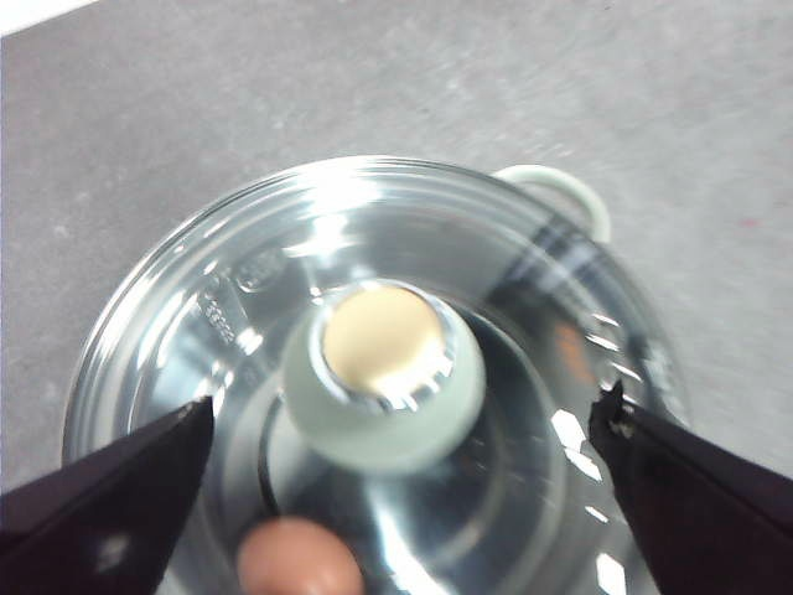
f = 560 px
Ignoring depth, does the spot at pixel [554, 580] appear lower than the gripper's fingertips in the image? yes
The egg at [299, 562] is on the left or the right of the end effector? left
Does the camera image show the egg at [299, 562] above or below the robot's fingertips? below
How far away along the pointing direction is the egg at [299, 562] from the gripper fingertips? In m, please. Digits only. 0.07
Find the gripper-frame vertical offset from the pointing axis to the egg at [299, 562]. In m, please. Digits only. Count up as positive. -0.12
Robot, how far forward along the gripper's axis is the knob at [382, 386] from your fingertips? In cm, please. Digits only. 4
